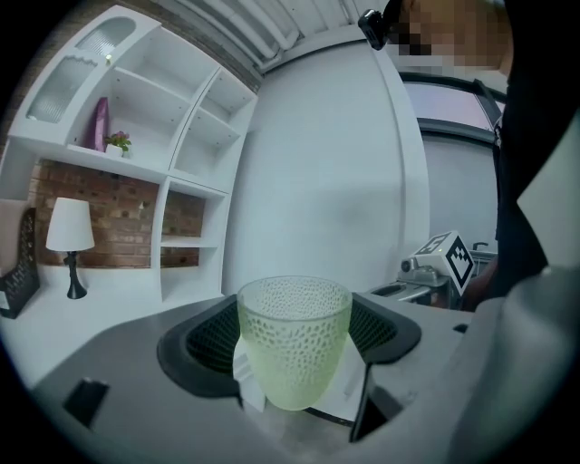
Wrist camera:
distance camera to the pale green dimpled cup at 292,338 ... 6 centimeters
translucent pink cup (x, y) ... not in this picture
